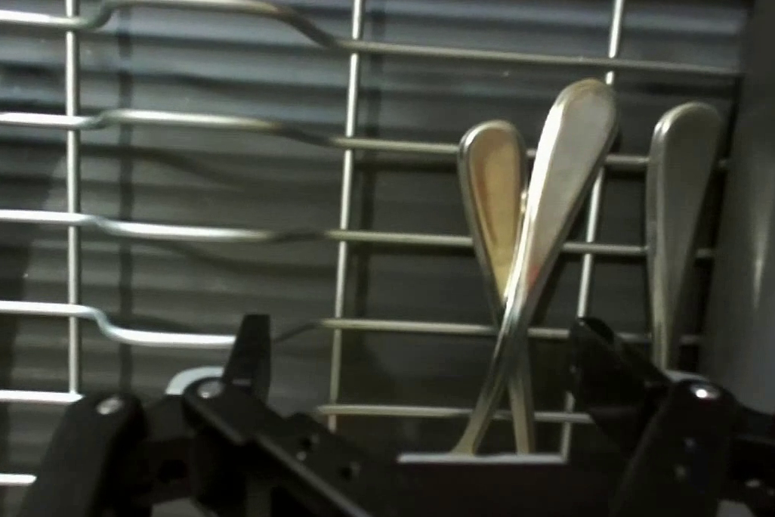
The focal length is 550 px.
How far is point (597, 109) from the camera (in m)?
0.184
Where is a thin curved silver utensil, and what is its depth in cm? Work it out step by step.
Position in the image: (687, 137)
Endpoints: (651, 315), (693, 102)
Size in pixels = sqrt((693 - 651)^2 + (315 - 102)^2) = 217 px
Physical size ≈ 7.4 cm
Distance = focal length * physical size / size in pixels = 550 * 7.4 / 217 = 18.8 cm
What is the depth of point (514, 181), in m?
0.190
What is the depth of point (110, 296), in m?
0.212
